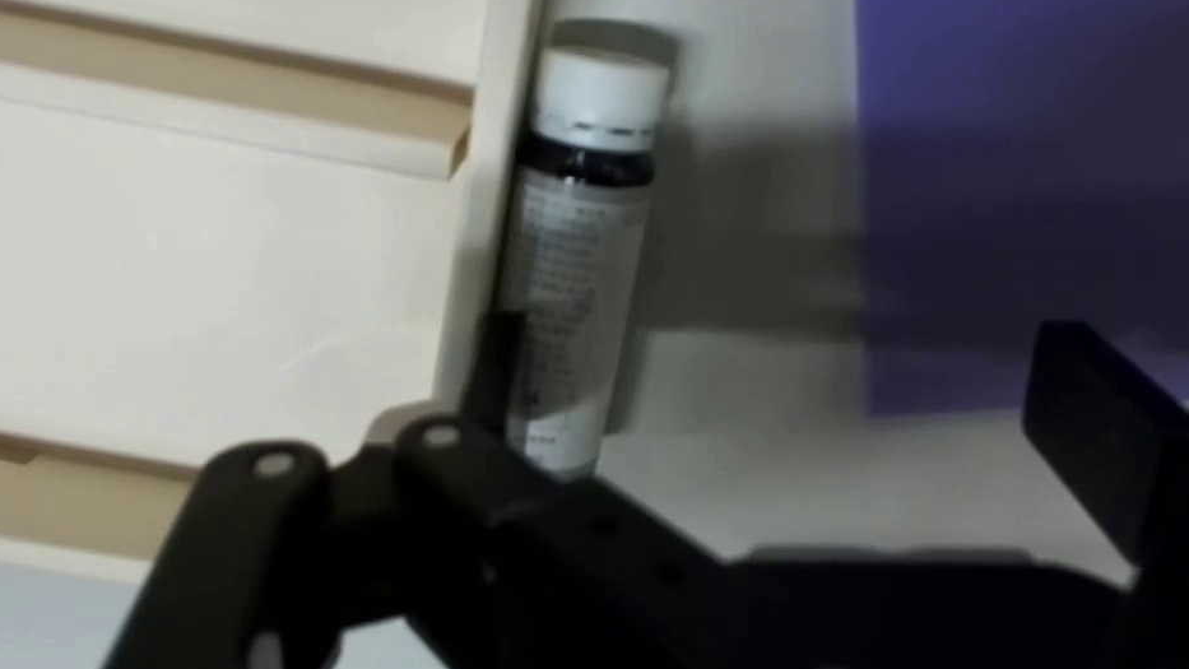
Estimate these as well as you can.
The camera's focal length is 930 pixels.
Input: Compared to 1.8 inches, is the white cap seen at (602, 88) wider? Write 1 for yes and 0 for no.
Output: 0
